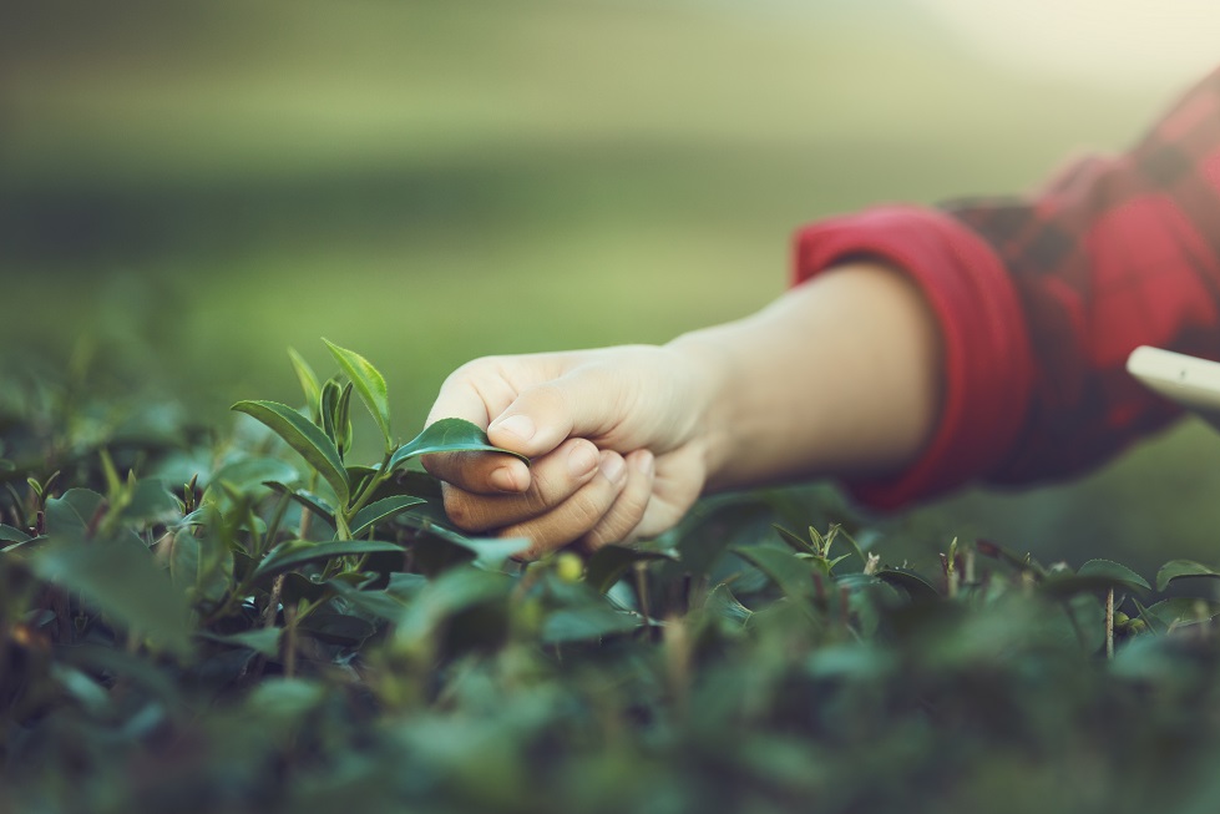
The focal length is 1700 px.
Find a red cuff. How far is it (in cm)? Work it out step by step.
Location: (962, 329)
Edges: (899, 207), (988, 473)
Size in the image = √((988 − 899)² + (473 − 207)²) = 280 px
True size ≈ 13.0 cm
Distance = focal length × true size / size in the image = 1700 × 13.0 / 280 = 78.9 cm
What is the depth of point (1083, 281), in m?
0.821
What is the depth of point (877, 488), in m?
0.811
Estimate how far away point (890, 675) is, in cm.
40.2
